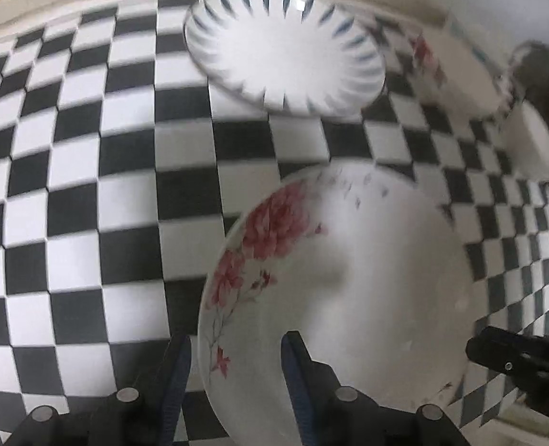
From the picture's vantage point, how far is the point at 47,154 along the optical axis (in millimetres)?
186

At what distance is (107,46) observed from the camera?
218 millimetres

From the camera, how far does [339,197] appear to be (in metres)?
0.193

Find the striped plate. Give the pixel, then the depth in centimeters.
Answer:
(285, 48), 25.6 centimeters

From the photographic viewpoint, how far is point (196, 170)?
8.29 inches

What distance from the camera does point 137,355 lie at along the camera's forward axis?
172 mm

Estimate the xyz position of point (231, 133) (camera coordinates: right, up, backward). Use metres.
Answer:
(-0.032, 0.070, -0.223)

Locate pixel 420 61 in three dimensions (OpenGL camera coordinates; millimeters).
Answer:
(158, 174, -253)

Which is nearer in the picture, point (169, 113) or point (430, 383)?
point (430, 383)

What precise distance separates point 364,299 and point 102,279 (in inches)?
7.42

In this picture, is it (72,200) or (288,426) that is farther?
(72,200)

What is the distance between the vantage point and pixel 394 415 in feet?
0.225

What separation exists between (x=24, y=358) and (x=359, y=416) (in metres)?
0.232

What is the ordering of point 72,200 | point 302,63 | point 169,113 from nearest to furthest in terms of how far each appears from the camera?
point 72,200 → point 169,113 → point 302,63

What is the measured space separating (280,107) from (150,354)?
0.709ft

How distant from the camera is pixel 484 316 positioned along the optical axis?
0.830 feet

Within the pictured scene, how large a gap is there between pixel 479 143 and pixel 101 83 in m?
0.420

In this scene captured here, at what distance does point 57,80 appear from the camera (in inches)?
7.88
